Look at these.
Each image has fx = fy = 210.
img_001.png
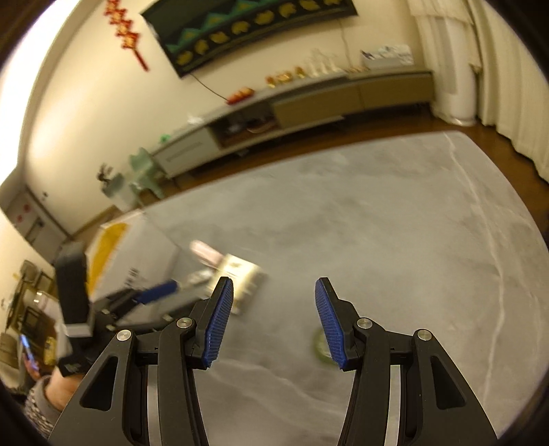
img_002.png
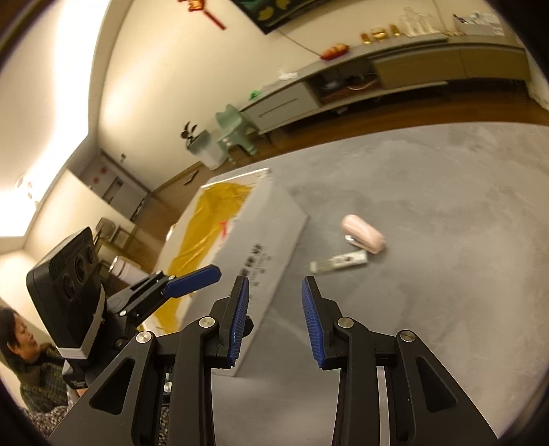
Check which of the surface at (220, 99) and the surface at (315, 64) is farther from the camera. The surface at (220, 99).
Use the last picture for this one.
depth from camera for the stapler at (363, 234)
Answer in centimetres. Roughly 25.0 cm.
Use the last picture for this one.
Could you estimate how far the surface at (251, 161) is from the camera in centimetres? Roughly 194.4 cm.
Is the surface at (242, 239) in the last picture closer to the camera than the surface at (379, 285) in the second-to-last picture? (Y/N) N.
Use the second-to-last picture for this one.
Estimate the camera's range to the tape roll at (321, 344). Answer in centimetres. Roughly 20.5 cm.
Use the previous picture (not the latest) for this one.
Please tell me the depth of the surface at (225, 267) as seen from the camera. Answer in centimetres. Roughly 30.3 cm.
